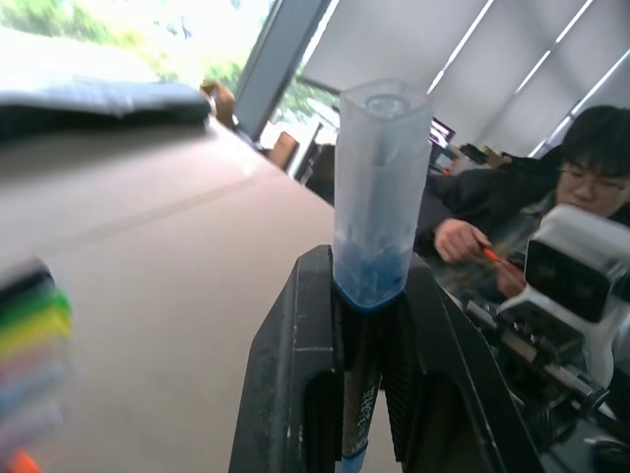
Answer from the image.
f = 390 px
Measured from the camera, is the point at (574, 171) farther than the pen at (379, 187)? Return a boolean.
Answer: True
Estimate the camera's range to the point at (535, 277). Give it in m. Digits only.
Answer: 0.221
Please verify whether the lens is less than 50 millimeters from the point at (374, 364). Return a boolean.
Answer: False
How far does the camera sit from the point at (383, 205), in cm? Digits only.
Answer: 6.1
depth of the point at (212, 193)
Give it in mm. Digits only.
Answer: 529
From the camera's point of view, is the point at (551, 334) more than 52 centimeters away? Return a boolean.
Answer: False
